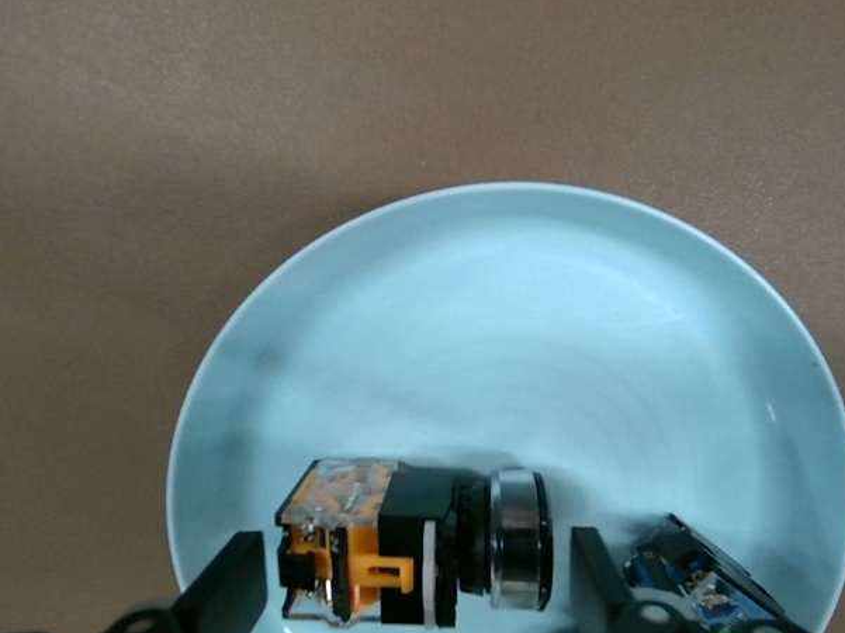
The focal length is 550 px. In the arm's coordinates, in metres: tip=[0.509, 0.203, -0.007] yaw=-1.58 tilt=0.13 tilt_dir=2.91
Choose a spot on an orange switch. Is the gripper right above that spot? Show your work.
Orange switch: at (415, 547)
Where the gripper would land: (420, 542)
Gap right in the image ≈ 0.002 m
Gap up in the image ≈ 0.019 m
Image right, in the arm's axes = (cos(yaw), sin(yaw)) = (cos(-1.58), sin(-1.58)) = (-0.009, -1.000)
Image up, in the arm's axes = (-sin(yaw), cos(yaw)) = (1.000, -0.009)
Move = gap right * image right + gap up * image up = 0.002 * (-0.009, -1.000) + 0.019 * (1.000, -0.009) = (0.019, -0.002) m
Goal = tip + move = (0.509, 0.203) + (0.019, -0.002) = (0.528, 0.201) m
Distance to move = sqrt(0.019^2 + (-0.002)^2) = 0.019 m
Lined up (within 0.02 m)? 0.019 < 0.02, so yes
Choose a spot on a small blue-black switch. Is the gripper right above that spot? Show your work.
Small blue-black switch: at (695, 584)
Where the gripper would land: (420, 542)
Gap right in the image ≈ 0.075 m
Gap up in the image ≈ -0.001 m
Image right, in the arm's axes = (cos(yaw), sin(yaw)) = (cos(-1.58), sin(-1.58)) = (-0.009, -1.000)
Image up, in the arm's axes = (-sin(yaw), cos(yaw)) = (1.000, -0.009)
Move = gap right * image right + gap up * image up = 0.075 * (-0.009, -1.000) + (-0.001) * (1.000, -0.009) = (-0.002, -0.075) m
Goal = tip + move = (0.509, 0.203) + (-0.002, -0.075) = (0.507, 0.128) m
Distance to move = sqrt((-0.002)^2 + (-0.075)^2) = 0.075 m
Lined up (within 0.02 m)? 0.075 >= 0.02, so no
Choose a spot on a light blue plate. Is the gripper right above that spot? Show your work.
Light blue plate: at (563, 359)
Where the gripper would land: (420, 542)
Gap right in the image ≈ 0.042 m
Gap up in the image ≈ 0.055 m
Image right, in the arm's axes = (cos(yaw), sin(yaw)) = (cos(-1.58), sin(-1.58)) = (-0.009, -1.000)
Image up, in the arm's axes = (-sin(yaw), cos(yaw)) = (1.000, -0.009)
Move = gap right * image right + gap up * image up = 0.042 * (-0.009, -1.000) + 0.055 * (1.000, -0.009) = (0.055, -0.042) m
Goal = tip + move = (0.509, 0.203) + (0.055, -0.042) = (0.564, 0.161) m
Distance to move = sqrt(0.055^2 + (-0.042)^2) = 0.069 m
Lined up (within 0.02 m)? 0.069 >= 0.02, so no
